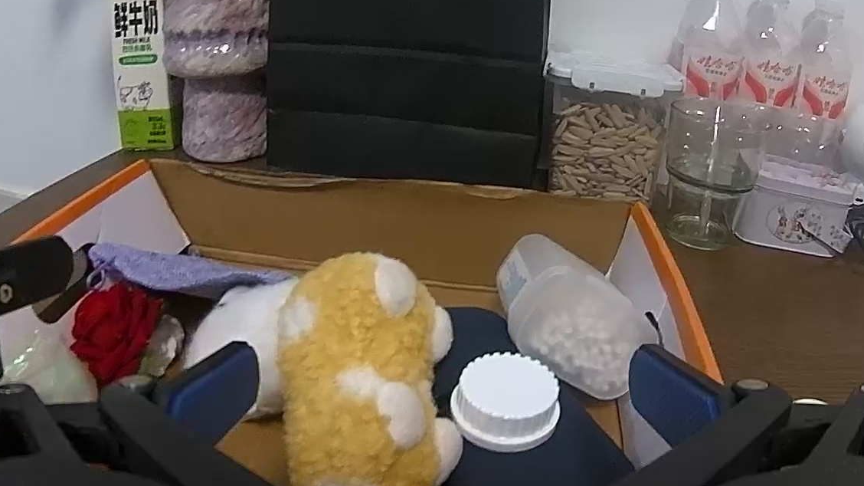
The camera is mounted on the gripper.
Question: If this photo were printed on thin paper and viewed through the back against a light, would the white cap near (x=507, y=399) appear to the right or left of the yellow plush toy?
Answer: left

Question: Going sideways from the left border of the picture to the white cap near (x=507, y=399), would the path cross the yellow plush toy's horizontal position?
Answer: yes

